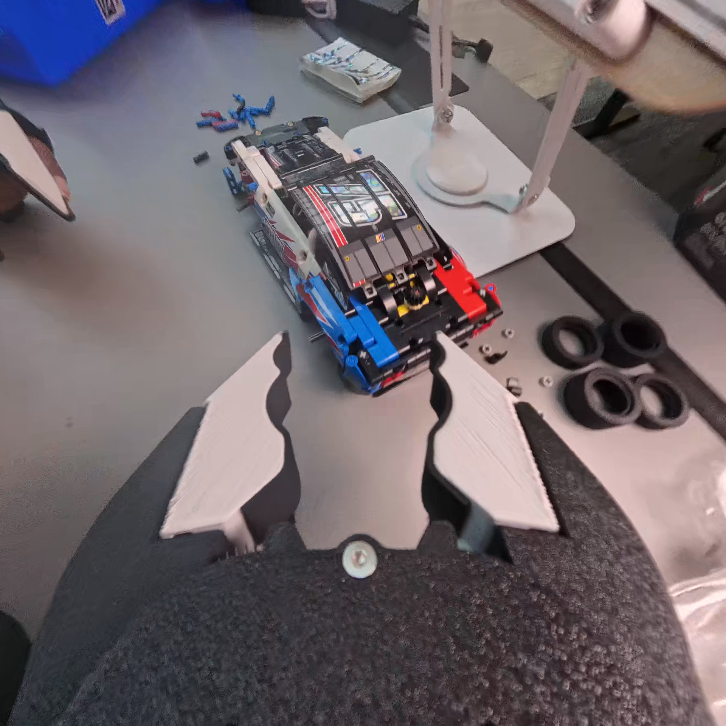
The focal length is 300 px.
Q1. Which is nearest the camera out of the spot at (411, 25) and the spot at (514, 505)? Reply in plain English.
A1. Of the spot at (411, 25) and the spot at (514, 505), the camera is closer to the spot at (514, 505).

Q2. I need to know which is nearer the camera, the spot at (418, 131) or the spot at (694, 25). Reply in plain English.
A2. In the comparison between the spot at (418, 131) and the spot at (694, 25), the closer to the camera is the spot at (694, 25).

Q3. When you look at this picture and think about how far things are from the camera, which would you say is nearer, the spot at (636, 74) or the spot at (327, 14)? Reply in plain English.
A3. Of the spot at (636, 74) and the spot at (327, 14), nearest the camera position is the spot at (636, 74).

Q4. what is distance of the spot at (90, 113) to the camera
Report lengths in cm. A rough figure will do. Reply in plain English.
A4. Seen from the camera, the spot at (90, 113) lies at a depth of 33 cm.

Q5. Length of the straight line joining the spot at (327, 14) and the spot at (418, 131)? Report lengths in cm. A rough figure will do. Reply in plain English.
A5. The actual distance between the spot at (327, 14) and the spot at (418, 131) is close to 28 cm.

